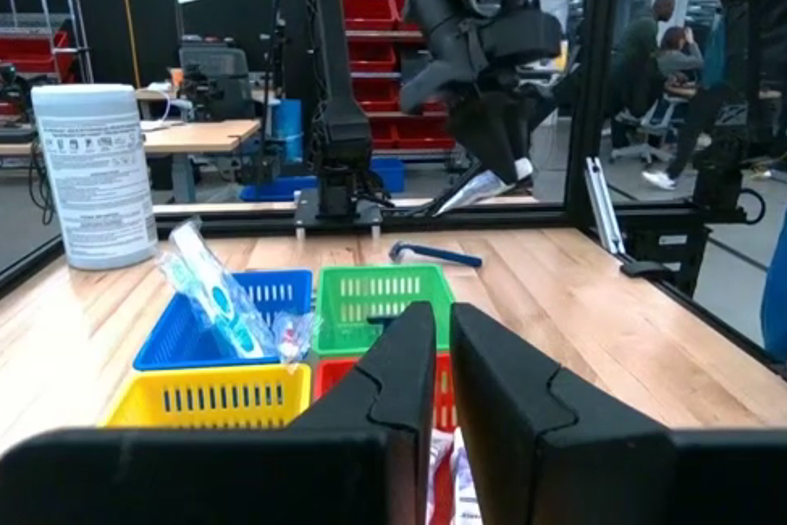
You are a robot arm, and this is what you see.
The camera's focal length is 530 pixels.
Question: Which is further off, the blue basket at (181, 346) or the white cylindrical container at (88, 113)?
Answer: the white cylindrical container

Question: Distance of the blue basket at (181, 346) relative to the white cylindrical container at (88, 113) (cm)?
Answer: approx. 33.9 centimeters

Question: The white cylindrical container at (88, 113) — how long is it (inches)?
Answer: approx. 8.4 inches

